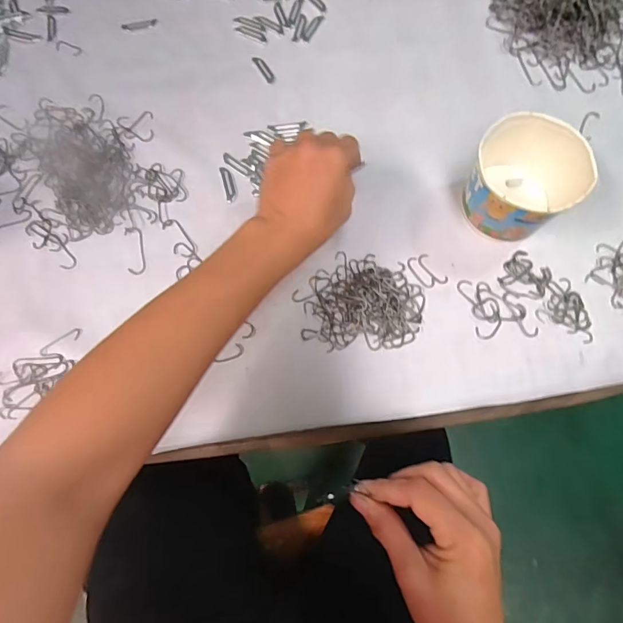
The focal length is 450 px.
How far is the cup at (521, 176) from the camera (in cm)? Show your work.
Edge pixels: (468, 178), (597, 178)
Physical span ≈ 11.4 cm
Span in pixels = 597 − 468 = 129 px
Distance from the camera = focal length × physical span / span in pixels = 450 × 11.4 / 129 = 39.8 cm
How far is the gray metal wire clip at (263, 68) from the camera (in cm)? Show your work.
Edge pixels: (255, 57), (273, 83)
Physical span ≈ 3.5 cm
Span in pixels = √((273 − 255)² + (83 − 57)²) = 32 px
Distance from the camera = focal length × physical span / span in pixels = 450 × 3.5 / 32 = 49.2 cm
